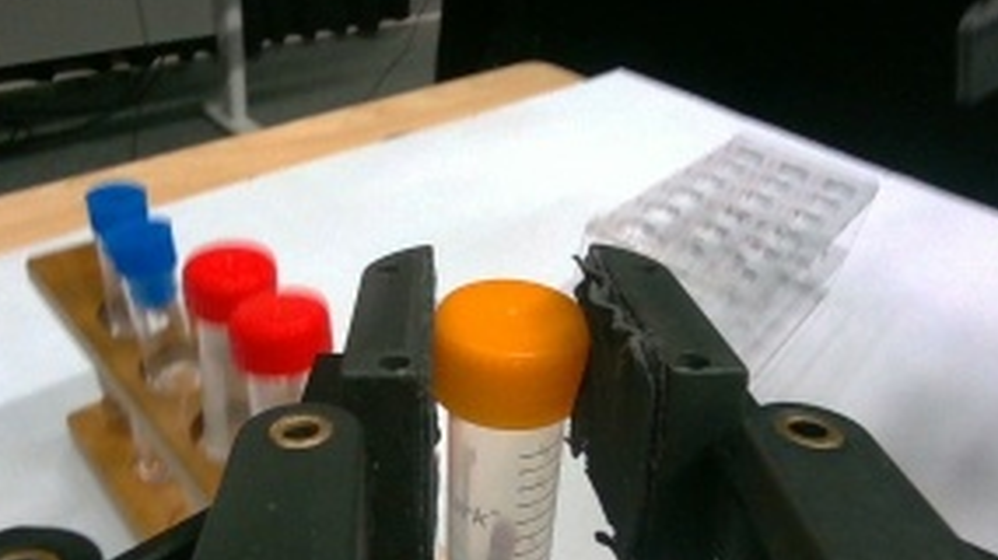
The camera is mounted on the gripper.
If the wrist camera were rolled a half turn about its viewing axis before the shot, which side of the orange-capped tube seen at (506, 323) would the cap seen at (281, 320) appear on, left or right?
right
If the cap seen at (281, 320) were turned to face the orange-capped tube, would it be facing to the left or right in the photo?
right
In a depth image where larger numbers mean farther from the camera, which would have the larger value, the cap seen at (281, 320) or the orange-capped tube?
the cap
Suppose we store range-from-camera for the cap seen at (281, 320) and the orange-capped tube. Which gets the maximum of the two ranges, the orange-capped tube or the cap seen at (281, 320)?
the cap
